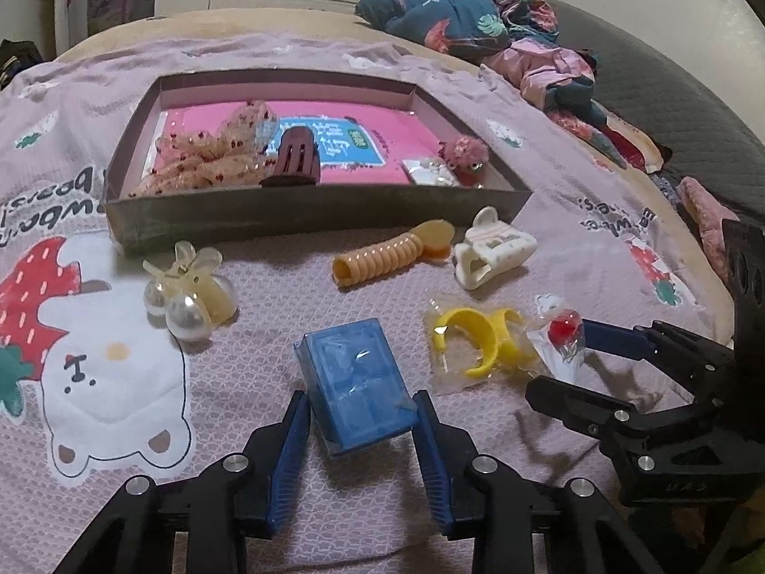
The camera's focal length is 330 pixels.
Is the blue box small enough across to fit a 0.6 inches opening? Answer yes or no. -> no
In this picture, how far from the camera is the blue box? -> About 4.2 inches from the camera.
